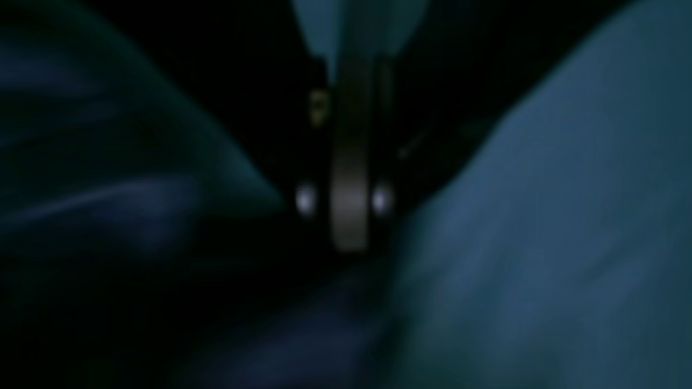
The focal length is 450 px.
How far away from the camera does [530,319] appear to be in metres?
0.11

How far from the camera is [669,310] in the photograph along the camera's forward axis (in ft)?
0.38

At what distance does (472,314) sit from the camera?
0.370 feet

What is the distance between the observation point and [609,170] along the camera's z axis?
119mm

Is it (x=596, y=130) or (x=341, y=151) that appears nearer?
(x=341, y=151)

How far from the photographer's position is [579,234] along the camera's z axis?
116mm

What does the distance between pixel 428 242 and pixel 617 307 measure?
4.8 centimetres

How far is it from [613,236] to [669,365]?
1.24 inches

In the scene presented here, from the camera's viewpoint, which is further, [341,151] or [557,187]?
[557,187]

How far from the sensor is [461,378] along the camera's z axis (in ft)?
0.37

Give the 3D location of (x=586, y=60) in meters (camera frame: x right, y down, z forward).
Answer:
(0.066, -0.037, 0.123)

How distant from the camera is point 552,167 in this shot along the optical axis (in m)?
0.12

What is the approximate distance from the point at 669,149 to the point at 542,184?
3.5cm

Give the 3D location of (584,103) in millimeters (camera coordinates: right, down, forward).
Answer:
(65, -25, 121)

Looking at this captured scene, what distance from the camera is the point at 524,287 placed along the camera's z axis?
0.11 meters

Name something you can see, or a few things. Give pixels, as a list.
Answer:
- T-shirt (17, 204)

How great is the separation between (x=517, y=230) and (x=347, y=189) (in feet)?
0.17
